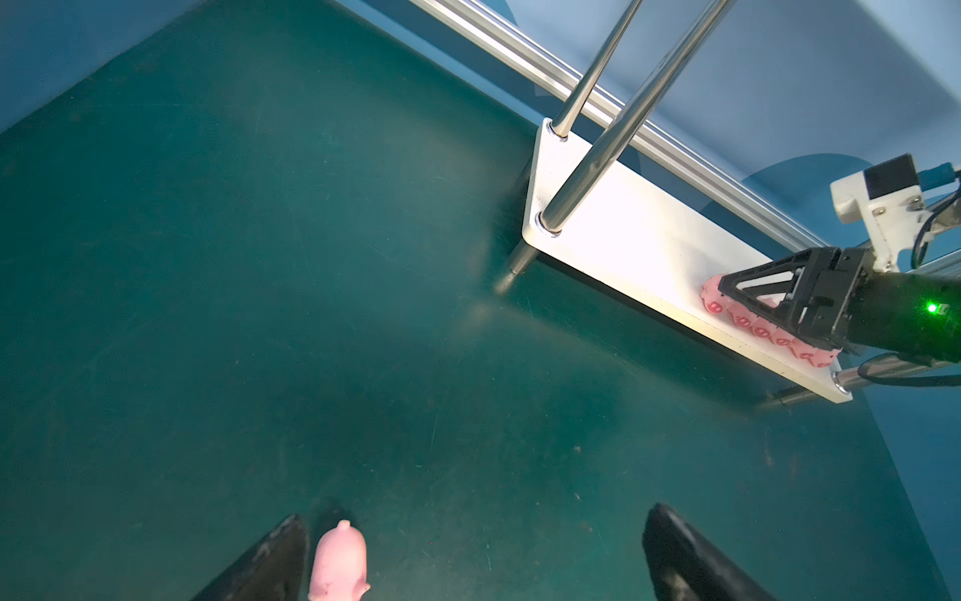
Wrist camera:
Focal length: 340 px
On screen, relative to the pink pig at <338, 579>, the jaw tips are higher.
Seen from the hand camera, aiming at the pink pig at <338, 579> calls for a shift down.
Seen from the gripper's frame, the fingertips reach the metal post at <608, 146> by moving 10.4cm right, 8.8cm up and 21.9cm forward.
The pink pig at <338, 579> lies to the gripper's left.
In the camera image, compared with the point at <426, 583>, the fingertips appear higher.
